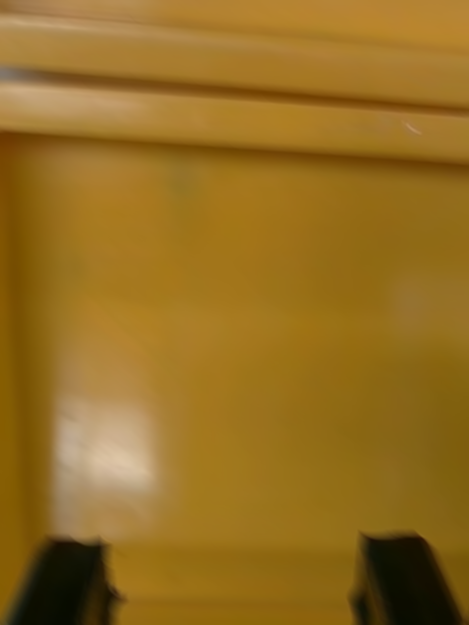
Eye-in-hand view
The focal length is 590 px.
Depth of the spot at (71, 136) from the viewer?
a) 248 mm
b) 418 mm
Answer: a)
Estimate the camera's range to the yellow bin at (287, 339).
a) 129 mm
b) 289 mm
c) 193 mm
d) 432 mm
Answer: b)
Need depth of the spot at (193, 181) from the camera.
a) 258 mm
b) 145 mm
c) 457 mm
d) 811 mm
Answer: a)
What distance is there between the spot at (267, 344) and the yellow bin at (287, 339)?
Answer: 10 mm
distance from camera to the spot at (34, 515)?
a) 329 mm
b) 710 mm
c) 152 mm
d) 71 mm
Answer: a)
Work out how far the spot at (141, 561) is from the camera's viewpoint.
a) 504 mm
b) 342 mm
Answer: b)
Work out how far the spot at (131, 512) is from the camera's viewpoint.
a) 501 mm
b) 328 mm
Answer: b)
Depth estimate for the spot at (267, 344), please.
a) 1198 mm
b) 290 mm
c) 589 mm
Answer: b)
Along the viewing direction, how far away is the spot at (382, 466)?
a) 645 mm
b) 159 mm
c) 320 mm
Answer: c)
